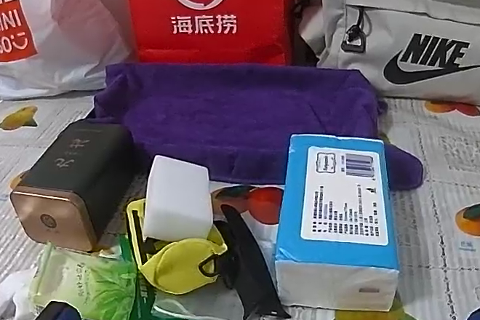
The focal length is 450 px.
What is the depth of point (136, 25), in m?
0.61
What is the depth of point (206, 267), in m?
0.33
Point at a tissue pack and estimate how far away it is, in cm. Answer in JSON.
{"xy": [335, 218], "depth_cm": 33.4}
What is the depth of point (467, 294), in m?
0.34
